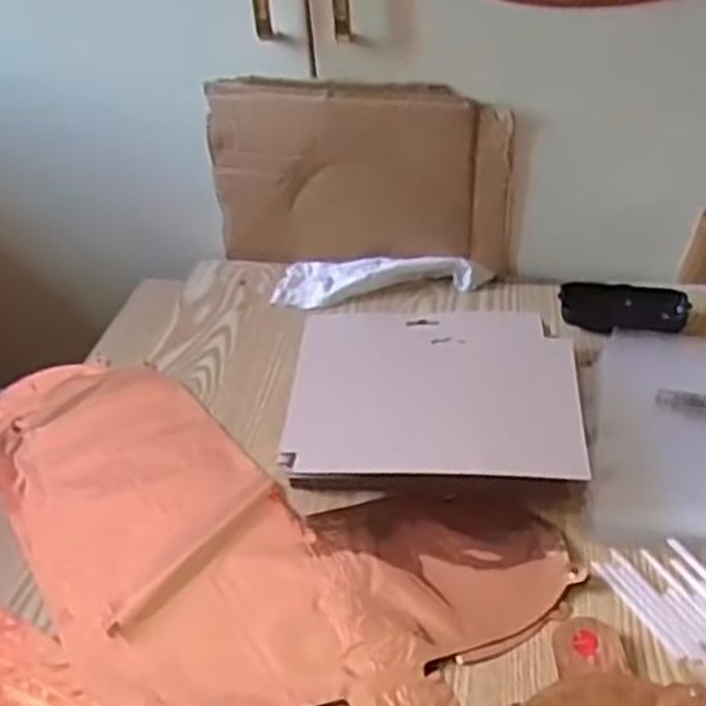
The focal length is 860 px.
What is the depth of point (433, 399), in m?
0.619
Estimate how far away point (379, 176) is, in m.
0.784
